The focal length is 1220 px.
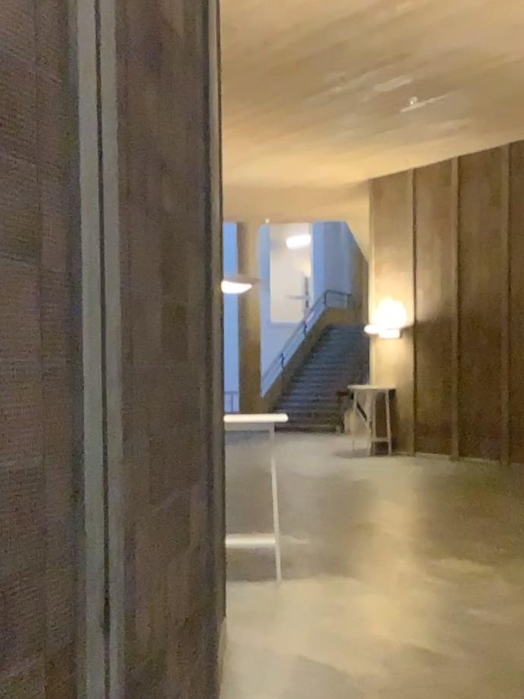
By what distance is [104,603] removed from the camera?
3492 mm

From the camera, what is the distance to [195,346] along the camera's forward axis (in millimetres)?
4803

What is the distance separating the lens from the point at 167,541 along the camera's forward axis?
4.60m

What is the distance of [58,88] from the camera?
3.29m

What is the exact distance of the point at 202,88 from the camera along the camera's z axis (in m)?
4.86

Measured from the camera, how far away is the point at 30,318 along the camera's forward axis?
310 cm

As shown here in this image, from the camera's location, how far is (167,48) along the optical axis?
468 centimetres

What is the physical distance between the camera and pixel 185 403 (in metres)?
4.73
